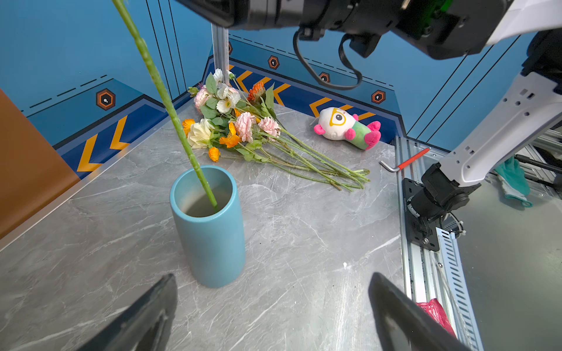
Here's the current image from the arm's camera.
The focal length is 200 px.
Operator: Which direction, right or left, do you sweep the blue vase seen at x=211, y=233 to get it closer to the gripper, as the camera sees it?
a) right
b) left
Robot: a
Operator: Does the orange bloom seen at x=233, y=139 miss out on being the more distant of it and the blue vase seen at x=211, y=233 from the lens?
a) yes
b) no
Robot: b
